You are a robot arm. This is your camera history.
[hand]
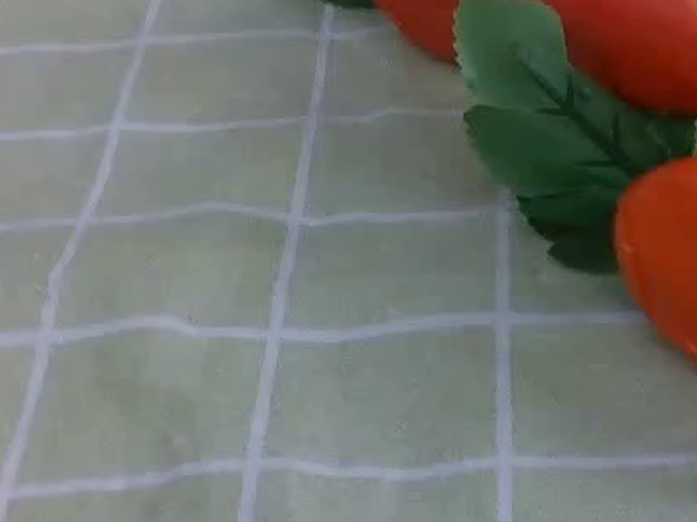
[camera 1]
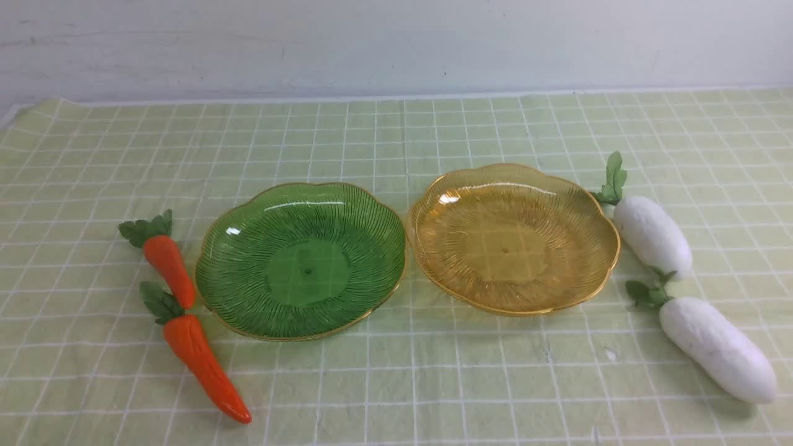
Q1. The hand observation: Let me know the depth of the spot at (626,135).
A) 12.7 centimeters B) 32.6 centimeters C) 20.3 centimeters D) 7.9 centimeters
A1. B

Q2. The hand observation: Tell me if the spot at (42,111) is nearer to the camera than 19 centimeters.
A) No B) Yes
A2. A

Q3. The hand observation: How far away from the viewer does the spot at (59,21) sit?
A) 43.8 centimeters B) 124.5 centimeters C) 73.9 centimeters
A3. A

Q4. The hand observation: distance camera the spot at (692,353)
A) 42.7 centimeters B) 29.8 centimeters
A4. B

